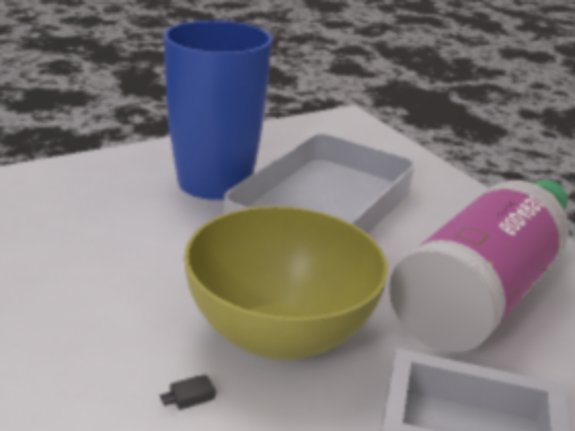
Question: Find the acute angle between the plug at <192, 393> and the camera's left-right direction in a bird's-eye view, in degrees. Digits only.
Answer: 28

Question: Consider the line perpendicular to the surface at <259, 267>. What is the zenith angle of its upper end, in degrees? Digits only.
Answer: 52

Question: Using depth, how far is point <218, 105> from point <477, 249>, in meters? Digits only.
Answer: 0.21

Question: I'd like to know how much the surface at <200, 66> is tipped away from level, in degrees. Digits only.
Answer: 89

